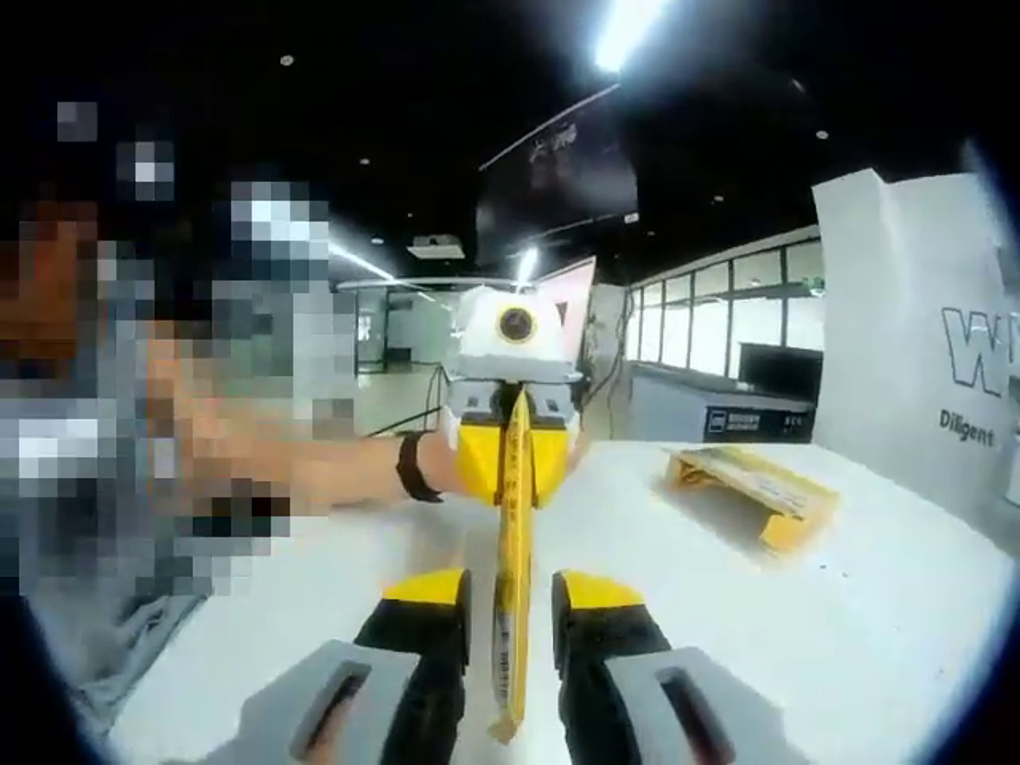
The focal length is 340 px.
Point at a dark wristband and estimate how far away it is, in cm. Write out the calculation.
Position in the image: (411, 482)
Opposite edges: (405, 435), (424, 501)
Size in the image = sqrt((424 - 405)**2 + (501 - 435)**2) = 69 px
Actual size ~ 6.8 cm
Distance = focal length * actual size / size in the image = 340 * 6.8 / 69 = 33.5 cm
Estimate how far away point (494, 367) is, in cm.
24.1
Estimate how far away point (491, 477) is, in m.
0.145
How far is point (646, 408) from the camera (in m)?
2.801
